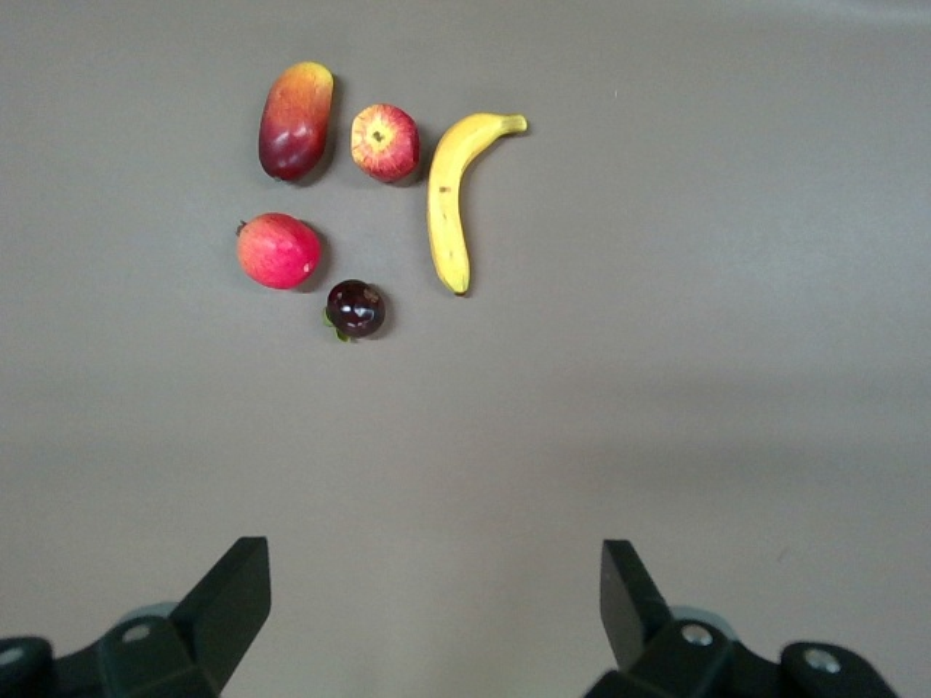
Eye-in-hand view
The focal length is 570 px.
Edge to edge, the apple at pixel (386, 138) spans 6.4 centimetres.
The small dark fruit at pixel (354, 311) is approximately 5.9 centimetres in width.
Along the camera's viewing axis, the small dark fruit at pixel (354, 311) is 57.4 centimetres out.
